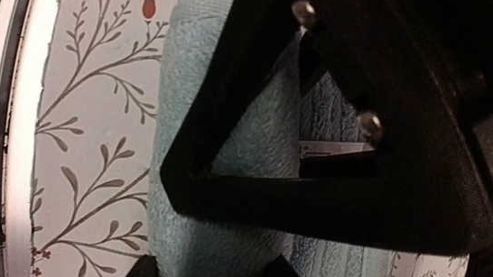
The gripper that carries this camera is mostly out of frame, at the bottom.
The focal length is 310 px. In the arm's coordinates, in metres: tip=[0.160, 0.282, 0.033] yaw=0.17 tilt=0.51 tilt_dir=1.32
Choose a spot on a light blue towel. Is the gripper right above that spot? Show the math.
Light blue towel: at (210, 263)
Spot straight below the gripper: (209, 267)
Offset right in the image ≈ -0.003 m
Offset up in the image ≈ 0.011 m
Image right, in the arm's axes = (cos(yaw), sin(yaw)) = (cos(0.17), sin(0.17)) = (0.986, 0.169)
Image up, in the arm's axes = (-sin(yaw), cos(yaw)) = (-0.169, 0.986)
Move = offset right × image right + offset up × image up = -0.003 × (0.986, 0.169) + 0.011 × (-0.169, 0.986) = (-0.005, 0.010) m
Target = tip + move = (0.160, 0.282) + (-0.005, 0.010) = (0.155, 0.292) m
Distance to move = √((-0.005)² + 0.010²) = 0.011 m
Lined up (within 0.02 m)? 0.011 < 0.02, so yes
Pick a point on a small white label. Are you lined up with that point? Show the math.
Small white label: at (311, 148)
Spot straight below the gripper: (209, 267)
Offset right in the image ≈ 0.050 m
Offset up in the image ≈ 0.035 m
Image right, in the arm's axes = (cos(yaw), sin(yaw)) = (cos(0.17), sin(0.17)) = (0.986, 0.169)
Image up, in the arm's axes = (-sin(yaw), cos(yaw)) = (-0.169, 0.986)
Move = offset right × image right + offset up × image up = 0.050 × (0.986, 0.169) + 0.035 × (-0.169, 0.986) = (0.043, 0.043) m
Target = tip + move = (0.160, 0.282) + (0.043, 0.043) = (0.203, 0.325) m
Distance to move = √(0.043² + 0.043²) = 0.061 m
Lined up (within 0.02 m)? 0.061 ≥ 0.02, so no
